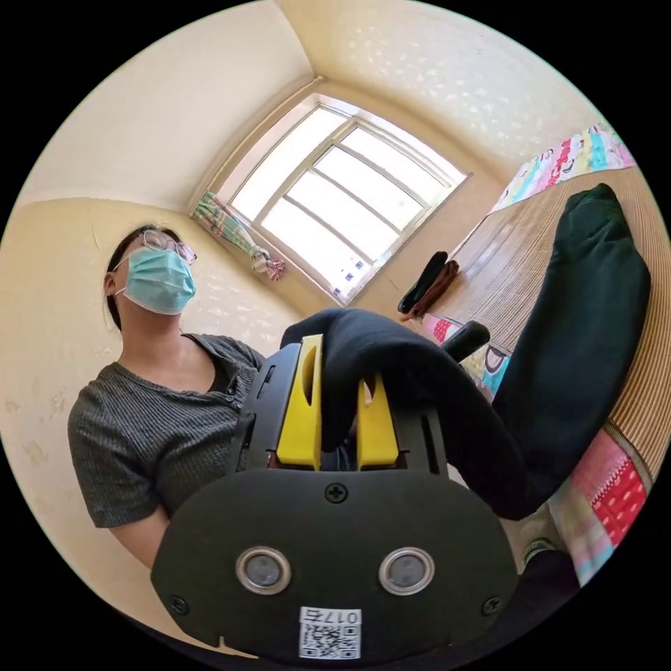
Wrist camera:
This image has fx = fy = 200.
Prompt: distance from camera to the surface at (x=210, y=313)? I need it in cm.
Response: The surface at (x=210, y=313) has a depth from the camera of 99.4 centimeters.

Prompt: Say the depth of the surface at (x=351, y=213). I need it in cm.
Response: From the viewpoint of this photo, the surface at (x=351, y=213) is 179.2 centimeters away.

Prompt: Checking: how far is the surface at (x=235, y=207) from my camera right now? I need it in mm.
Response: Along the camera's viewing axis, the surface at (x=235, y=207) is 2031 millimeters out.

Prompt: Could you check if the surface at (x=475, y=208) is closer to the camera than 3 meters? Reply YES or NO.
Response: YES.

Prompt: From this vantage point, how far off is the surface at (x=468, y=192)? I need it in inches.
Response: The distance from the camera to the surface at (x=468, y=192) is 49.8 inches.

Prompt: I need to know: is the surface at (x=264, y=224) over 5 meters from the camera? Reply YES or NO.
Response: NO.

